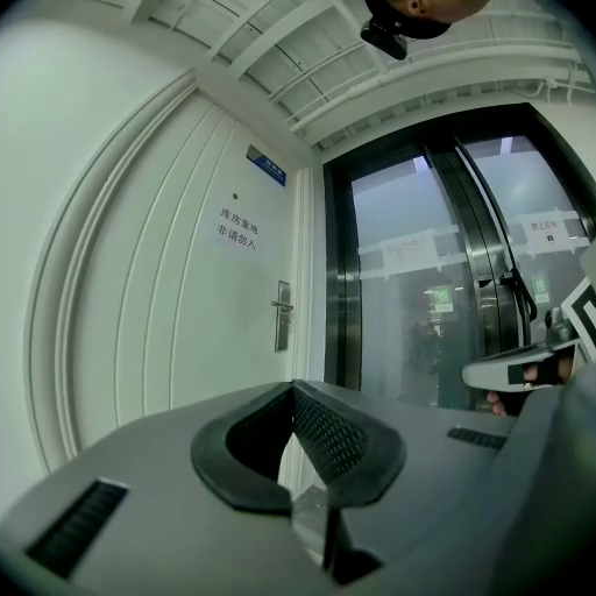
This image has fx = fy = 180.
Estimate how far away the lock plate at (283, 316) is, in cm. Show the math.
True size ≈ 33.3 cm
Opposite edges: (281, 280), (285, 349)
Size in the image = √((285 - 281)² + (349 - 280)²) = 69 px
Distance = focal length × true size / size in the image = 180 × 33.3 / 69 = 86.9 cm
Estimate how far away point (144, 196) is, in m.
0.42
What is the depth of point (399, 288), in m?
0.93
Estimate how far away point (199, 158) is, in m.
0.56
